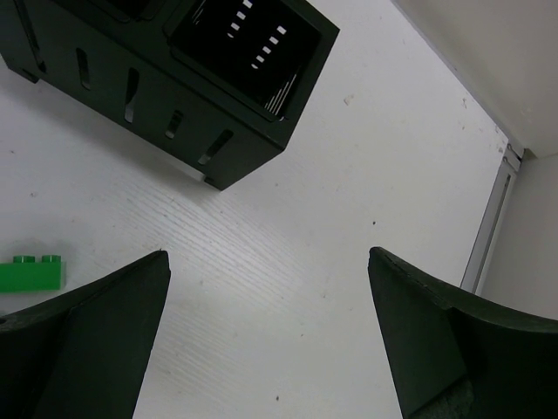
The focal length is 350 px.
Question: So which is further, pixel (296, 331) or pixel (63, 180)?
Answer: pixel (296, 331)

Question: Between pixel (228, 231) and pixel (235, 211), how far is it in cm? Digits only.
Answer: 2.0

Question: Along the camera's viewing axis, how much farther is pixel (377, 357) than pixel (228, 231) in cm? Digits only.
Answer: 5.7

